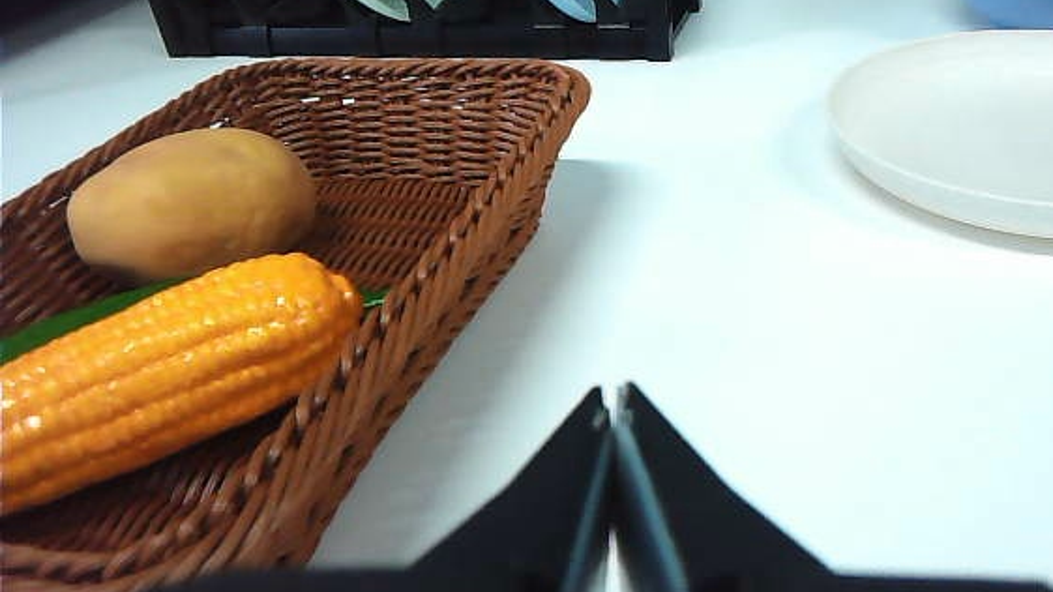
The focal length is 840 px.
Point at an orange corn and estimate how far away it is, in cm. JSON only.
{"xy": [180, 368], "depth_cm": 23.9}
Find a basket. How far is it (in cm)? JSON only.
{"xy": [431, 154], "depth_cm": 40.4}
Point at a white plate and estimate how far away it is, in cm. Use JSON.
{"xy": [1022, 133], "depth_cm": 41.5}
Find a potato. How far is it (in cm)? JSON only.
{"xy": [207, 199], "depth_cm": 30.4}
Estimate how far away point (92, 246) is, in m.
0.298
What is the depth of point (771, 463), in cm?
25.9
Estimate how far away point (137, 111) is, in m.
0.558
